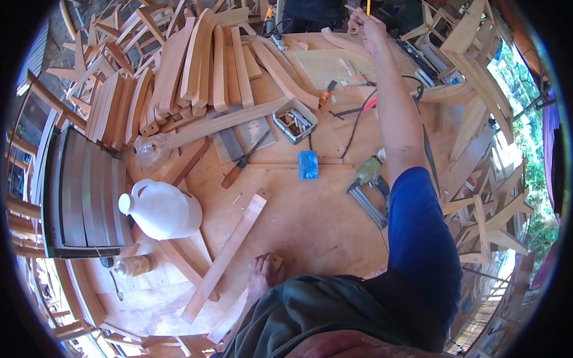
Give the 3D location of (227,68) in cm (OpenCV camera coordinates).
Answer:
(-23.5, -43.7, 61.1)

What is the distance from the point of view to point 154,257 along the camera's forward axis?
0.471 m

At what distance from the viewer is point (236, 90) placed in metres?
0.607

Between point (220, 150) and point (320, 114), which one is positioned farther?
point (320, 114)

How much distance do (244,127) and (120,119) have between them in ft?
1.847

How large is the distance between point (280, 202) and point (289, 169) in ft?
0.373

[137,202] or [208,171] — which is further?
[208,171]

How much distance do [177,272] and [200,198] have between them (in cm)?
27.6

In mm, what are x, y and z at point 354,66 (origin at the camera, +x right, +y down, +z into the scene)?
(336, -546, 739)

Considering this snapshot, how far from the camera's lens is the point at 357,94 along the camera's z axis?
0.709 metres

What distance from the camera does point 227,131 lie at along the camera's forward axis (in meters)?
0.610

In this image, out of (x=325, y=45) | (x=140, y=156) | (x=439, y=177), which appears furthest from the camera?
(x=325, y=45)

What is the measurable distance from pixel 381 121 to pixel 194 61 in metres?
0.634

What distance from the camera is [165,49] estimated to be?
53.8 cm

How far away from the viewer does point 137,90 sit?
1.779 feet

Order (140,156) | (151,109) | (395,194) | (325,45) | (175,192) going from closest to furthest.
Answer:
1. (395,194)
2. (175,192)
3. (140,156)
4. (151,109)
5. (325,45)

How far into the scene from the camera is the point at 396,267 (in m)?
0.211

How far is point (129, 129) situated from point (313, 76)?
0.811 m

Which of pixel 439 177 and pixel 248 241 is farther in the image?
pixel 439 177

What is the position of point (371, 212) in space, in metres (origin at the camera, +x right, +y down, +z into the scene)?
(0.292, 0.118, 0.577)

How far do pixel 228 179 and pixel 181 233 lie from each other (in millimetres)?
231

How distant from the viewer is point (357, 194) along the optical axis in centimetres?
58.8

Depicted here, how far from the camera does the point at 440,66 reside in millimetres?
836
